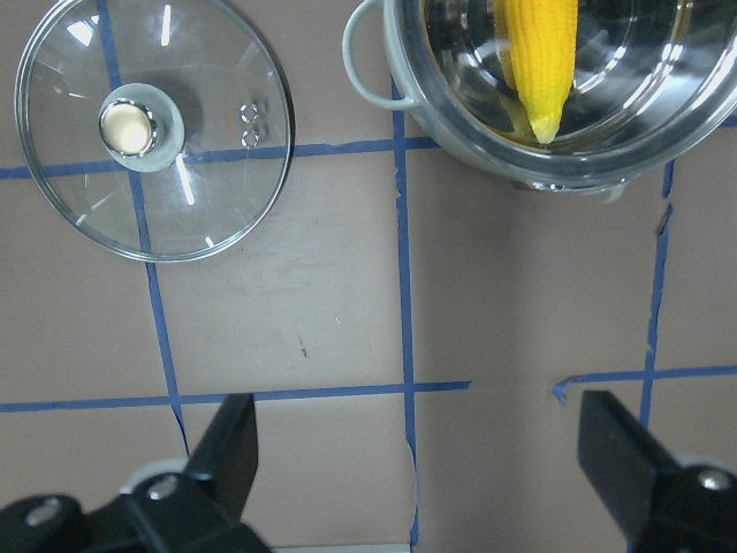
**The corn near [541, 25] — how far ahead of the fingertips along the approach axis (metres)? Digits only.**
0.251

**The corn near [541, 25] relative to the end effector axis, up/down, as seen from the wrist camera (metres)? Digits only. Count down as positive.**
-0.162

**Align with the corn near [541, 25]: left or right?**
right

